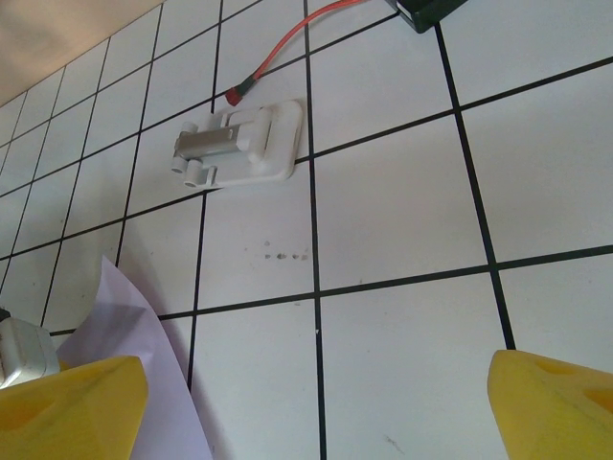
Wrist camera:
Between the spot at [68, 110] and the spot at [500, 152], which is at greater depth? the spot at [68, 110]
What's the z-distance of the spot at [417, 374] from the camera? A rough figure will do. ~192 millimetres
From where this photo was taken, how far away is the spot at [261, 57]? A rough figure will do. ~339 millimetres
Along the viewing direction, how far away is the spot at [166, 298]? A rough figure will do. ~295 millimetres
